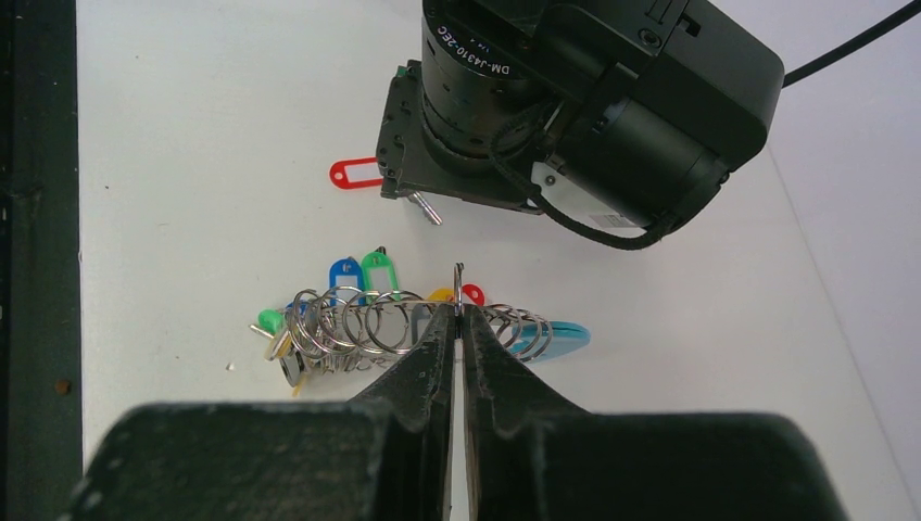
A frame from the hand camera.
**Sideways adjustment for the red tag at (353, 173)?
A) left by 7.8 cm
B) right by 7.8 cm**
A) left by 7.8 cm

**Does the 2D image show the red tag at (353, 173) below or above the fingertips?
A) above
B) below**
A) above

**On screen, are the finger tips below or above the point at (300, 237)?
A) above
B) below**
B) below

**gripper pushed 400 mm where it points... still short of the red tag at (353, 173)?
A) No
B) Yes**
A) No

